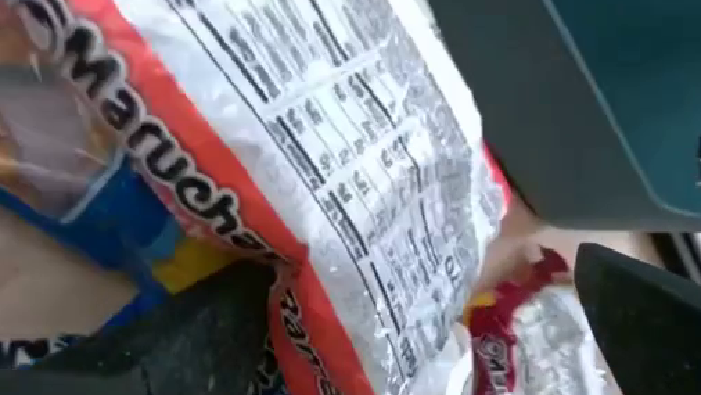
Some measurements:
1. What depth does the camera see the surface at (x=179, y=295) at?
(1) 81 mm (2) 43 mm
(1) 81 mm
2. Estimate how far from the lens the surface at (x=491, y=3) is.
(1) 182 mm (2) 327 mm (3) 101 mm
(1) 182 mm
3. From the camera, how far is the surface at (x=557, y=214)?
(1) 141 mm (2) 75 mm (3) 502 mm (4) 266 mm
(4) 266 mm
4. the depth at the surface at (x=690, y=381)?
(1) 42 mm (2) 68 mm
(2) 68 mm
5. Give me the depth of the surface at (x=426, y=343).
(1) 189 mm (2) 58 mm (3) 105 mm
(3) 105 mm
